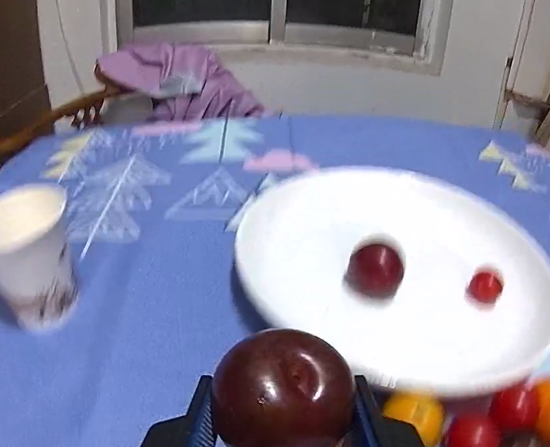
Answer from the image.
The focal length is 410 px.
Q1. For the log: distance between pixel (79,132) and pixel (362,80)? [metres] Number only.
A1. 1.07

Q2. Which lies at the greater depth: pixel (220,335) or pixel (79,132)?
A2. pixel (79,132)

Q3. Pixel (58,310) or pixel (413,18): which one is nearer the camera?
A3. pixel (58,310)

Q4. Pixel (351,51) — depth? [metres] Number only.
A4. 1.36

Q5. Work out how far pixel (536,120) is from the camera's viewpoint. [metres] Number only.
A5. 1.40

